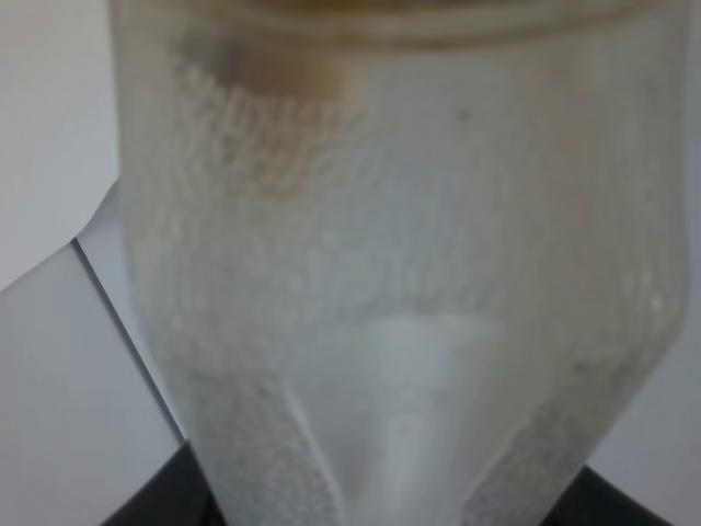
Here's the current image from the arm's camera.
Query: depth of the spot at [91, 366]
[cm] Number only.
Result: 36.4
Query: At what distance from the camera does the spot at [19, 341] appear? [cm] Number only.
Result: 36.6
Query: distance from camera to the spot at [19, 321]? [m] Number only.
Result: 0.357
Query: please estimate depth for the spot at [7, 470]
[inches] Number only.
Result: 13.7
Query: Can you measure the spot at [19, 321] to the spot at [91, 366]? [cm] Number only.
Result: 4.4
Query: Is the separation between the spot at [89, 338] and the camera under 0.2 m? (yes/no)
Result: No.
